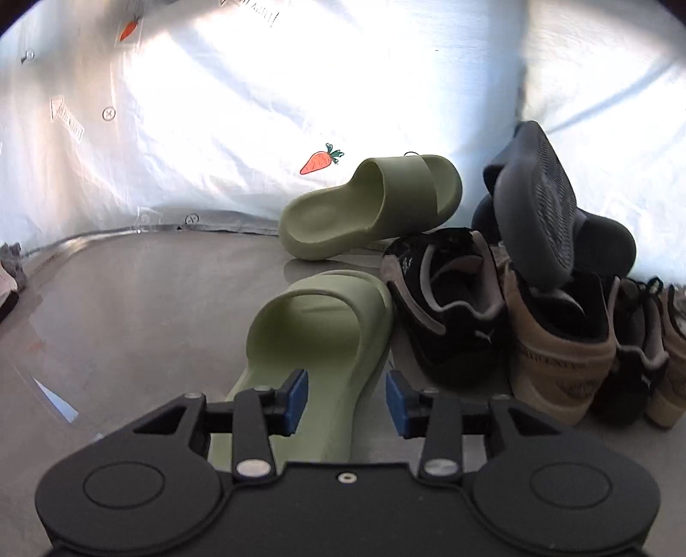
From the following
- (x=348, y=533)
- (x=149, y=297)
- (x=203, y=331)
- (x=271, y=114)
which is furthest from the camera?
(x=271, y=114)

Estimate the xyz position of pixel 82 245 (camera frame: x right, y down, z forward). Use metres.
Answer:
(-0.633, -0.121, 0.551)

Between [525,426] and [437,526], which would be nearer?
[437,526]

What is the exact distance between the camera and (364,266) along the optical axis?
41.9 centimetres

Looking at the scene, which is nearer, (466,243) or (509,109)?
(466,243)

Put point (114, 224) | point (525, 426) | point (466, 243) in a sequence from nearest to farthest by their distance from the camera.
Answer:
point (525, 426), point (466, 243), point (114, 224)

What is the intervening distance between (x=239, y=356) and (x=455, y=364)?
19.5 centimetres

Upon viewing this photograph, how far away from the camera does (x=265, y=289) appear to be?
0.38m

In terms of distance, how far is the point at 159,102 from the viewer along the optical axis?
43.6 cm

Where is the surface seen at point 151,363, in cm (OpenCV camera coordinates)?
(-20.2, 6.8, 27.6)

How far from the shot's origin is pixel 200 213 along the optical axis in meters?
0.55

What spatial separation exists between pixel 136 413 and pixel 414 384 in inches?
9.85

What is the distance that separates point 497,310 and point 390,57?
0.34 meters

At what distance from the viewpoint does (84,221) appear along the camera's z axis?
55.3 cm

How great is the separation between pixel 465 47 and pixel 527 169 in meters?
0.22

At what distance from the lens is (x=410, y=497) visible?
0.168ft

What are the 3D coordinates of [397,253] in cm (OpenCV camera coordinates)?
(5.2, -4.5, 33.3)

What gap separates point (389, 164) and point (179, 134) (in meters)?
0.40

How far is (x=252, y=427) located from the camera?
0.252 ft

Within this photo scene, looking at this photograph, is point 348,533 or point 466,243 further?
point 466,243

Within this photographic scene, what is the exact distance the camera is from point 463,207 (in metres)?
0.43

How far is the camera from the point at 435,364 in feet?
0.79

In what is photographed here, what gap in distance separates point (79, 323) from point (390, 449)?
0.43m
